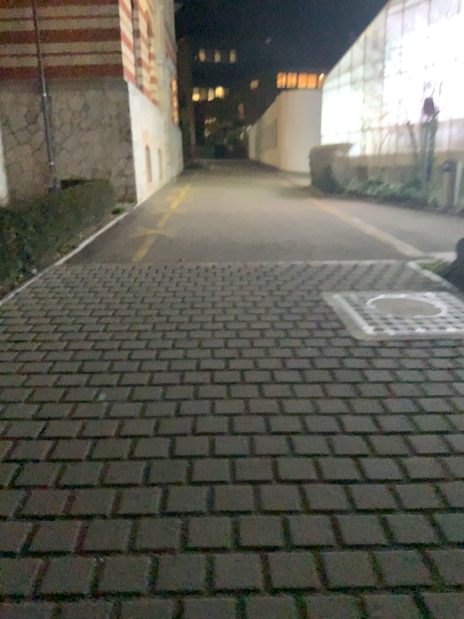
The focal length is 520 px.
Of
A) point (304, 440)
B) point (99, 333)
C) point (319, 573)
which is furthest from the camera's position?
point (99, 333)

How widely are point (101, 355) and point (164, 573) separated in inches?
81.6

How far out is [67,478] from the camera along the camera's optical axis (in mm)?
2334

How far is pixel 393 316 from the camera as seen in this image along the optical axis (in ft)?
14.8

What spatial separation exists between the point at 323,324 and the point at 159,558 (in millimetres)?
2773

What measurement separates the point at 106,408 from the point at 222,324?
1.59 meters

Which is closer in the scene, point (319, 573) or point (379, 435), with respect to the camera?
point (319, 573)

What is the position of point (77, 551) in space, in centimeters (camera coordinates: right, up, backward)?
(-57, -92, -192)

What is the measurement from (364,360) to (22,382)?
7.52ft

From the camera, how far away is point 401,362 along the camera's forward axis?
359cm

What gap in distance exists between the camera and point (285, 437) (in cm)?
268

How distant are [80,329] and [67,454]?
182cm

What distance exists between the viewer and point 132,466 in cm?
242

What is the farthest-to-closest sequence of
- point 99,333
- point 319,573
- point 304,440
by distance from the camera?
1. point 99,333
2. point 304,440
3. point 319,573

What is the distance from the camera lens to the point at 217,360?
3635mm

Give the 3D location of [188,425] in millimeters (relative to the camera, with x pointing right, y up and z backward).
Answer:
(-228, -660, -2787)

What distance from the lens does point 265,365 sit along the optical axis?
3557 millimetres

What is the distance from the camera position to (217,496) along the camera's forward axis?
2.23 metres

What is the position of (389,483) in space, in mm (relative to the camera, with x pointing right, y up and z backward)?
(705, -806, -2312)

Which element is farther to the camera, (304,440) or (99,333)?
(99,333)

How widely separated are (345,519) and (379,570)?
264 millimetres

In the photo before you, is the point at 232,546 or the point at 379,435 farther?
the point at 379,435

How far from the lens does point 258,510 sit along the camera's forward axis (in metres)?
2.14
